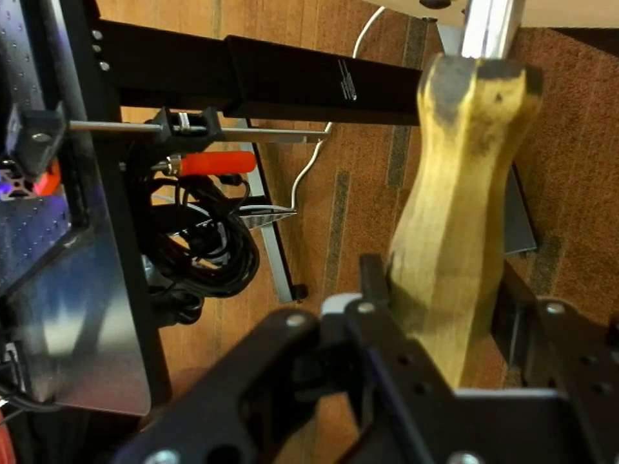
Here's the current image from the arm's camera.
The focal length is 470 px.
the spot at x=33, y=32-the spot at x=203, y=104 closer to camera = spot at x=33, y=32
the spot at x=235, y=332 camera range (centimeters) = 192.7
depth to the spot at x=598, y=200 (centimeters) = 82.8
